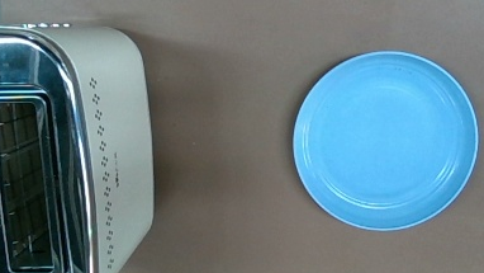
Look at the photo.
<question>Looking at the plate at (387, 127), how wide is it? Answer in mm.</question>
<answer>198</answer>
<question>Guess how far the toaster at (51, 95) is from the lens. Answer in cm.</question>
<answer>36.5</answer>
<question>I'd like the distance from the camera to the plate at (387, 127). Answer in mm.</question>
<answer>542</answer>
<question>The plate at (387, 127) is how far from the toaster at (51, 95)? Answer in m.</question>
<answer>0.337</answer>
